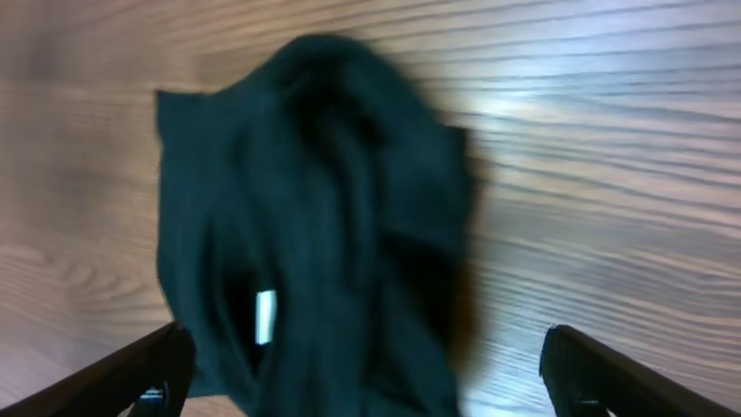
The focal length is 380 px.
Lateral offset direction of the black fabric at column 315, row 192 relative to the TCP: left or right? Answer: For the black fabric at column 315, row 192, it's left.
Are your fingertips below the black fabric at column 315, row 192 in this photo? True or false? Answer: True.
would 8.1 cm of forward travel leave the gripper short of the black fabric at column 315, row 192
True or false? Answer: True.
